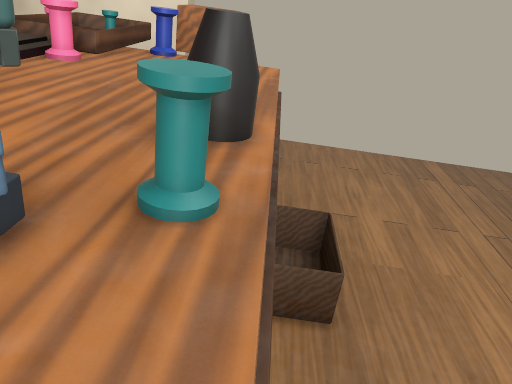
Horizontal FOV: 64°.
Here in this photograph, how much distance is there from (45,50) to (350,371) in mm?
1252

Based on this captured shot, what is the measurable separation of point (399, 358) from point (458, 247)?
959 millimetres

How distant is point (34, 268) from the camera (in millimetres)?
287

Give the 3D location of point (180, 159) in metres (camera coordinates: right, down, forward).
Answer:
(-0.067, -0.029, 0.359)

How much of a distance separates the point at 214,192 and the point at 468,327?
150.5 cm

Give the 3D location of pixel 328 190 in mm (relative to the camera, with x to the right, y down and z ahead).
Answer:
(449, -9, 2522)

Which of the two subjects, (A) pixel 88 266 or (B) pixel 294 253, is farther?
(B) pixel 294 253

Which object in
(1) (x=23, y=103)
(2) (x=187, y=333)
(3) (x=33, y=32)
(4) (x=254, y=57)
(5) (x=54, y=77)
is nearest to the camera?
(2) (x=187, y=333)

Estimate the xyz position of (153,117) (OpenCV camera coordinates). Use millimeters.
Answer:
(-163, -118, 646)

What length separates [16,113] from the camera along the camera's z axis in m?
0.58

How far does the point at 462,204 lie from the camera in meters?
2.60

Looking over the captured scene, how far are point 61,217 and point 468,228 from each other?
7.818ft

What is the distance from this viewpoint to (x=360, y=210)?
91.53 inches

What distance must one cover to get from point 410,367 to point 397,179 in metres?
1.73

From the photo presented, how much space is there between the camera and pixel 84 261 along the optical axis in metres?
0.30

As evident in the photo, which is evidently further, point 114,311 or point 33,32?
point 33,32

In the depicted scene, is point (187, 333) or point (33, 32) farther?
point (33, 32)

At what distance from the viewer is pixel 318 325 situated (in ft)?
4.73

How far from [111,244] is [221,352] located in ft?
0.45

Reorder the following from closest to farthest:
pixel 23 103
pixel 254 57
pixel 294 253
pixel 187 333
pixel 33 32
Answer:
pixel 187 333 < pixel 254 57 < pixel 23 103 < pixel 33 32 < pixel 294 253

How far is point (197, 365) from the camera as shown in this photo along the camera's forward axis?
231mm

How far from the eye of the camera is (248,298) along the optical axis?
28.7 centimetres

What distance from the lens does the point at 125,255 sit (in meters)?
0.31
